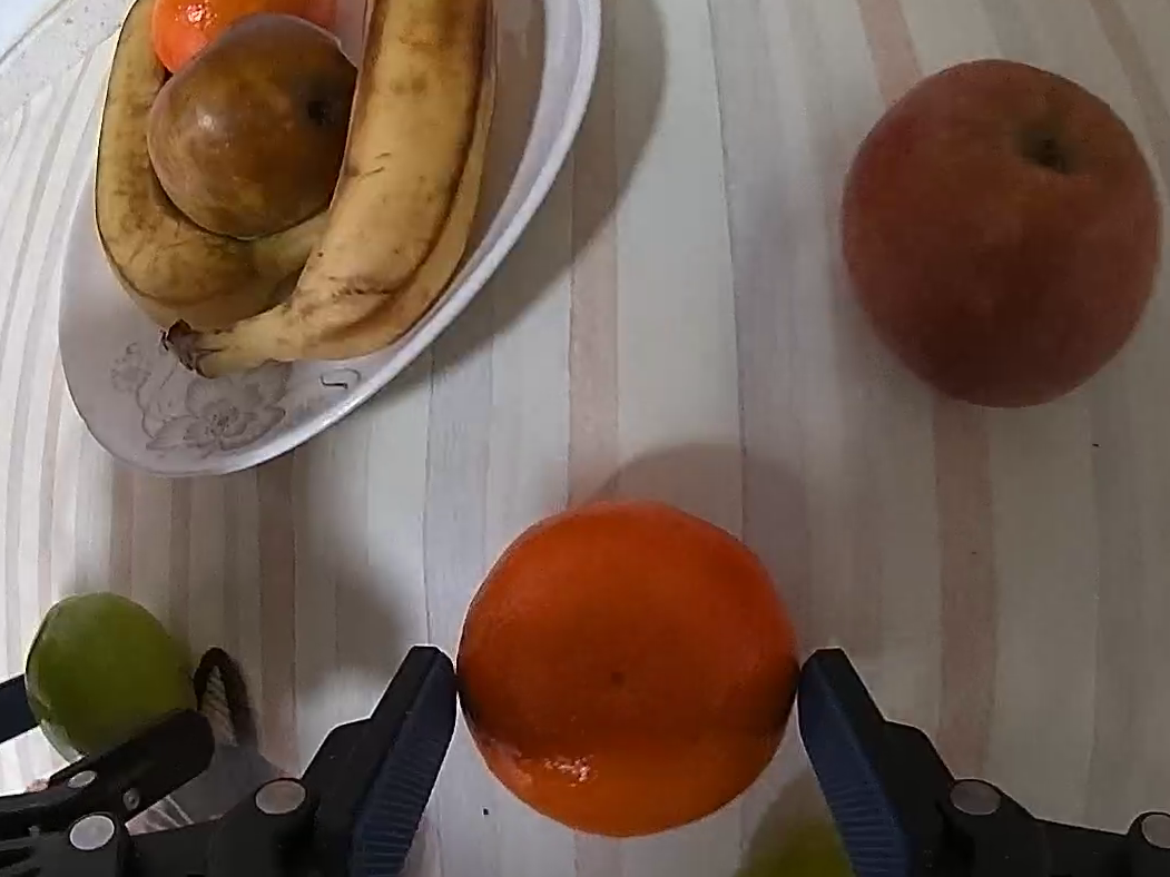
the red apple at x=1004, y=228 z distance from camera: 3.5 inches
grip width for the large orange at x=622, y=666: 2.3 inches
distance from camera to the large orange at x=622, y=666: 4.1 inches
